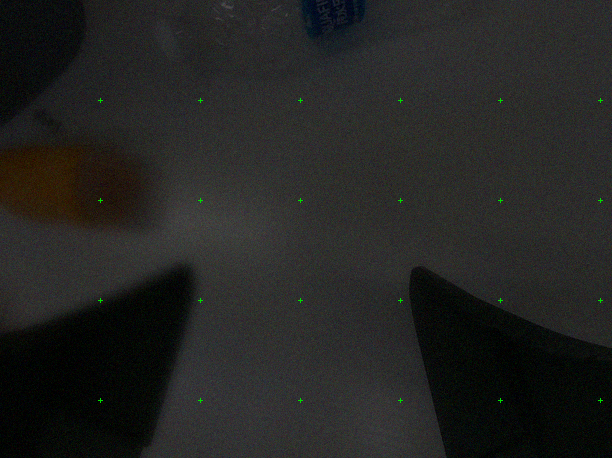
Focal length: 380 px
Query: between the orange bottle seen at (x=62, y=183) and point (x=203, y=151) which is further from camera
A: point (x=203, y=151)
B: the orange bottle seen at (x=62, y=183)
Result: A
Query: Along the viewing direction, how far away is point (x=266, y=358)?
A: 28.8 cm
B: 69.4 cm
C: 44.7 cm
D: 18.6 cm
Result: A
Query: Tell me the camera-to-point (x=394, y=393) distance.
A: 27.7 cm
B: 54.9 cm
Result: A
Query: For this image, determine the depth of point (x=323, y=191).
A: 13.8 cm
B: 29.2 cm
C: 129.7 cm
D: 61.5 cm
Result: B
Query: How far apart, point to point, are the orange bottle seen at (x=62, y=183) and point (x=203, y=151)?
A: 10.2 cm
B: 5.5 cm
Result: A
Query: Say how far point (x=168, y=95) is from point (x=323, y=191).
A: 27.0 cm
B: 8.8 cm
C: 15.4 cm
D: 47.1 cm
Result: C
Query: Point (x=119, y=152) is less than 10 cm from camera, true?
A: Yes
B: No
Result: B
